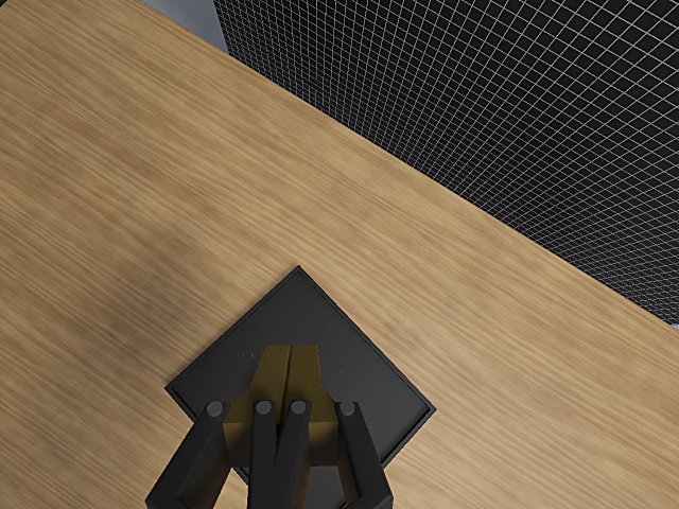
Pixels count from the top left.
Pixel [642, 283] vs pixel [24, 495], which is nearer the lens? Pixel [24, 495].
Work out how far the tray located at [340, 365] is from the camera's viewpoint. 39.5 cm.
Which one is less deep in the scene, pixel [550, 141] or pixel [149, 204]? Pixel [149, 204].
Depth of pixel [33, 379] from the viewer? 37.7 cm.
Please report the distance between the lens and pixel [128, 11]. 47.2 cm.
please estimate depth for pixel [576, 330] 42.2 cm.
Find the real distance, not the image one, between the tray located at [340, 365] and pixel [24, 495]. 31.2 cm.
